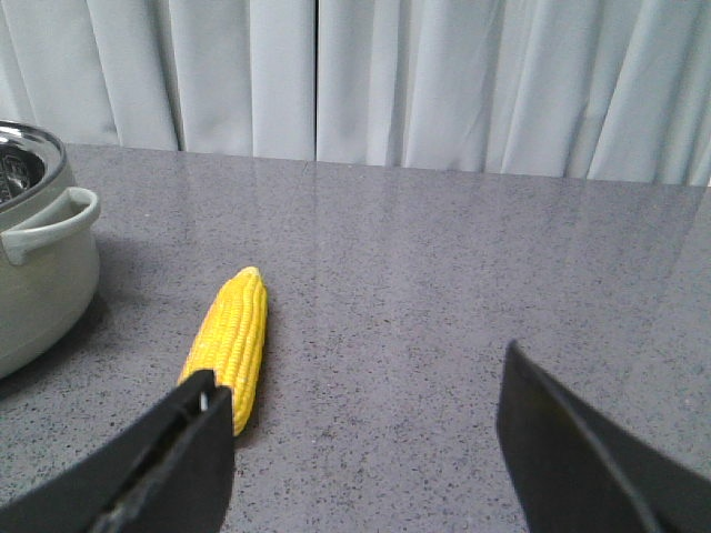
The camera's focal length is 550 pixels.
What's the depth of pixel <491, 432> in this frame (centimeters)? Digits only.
38.2
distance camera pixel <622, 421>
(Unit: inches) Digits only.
15.6
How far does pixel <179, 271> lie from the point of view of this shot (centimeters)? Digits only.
53.4
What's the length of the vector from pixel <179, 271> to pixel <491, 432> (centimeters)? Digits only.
32.3
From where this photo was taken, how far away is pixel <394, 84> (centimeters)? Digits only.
71.7
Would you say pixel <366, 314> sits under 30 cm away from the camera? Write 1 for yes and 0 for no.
0
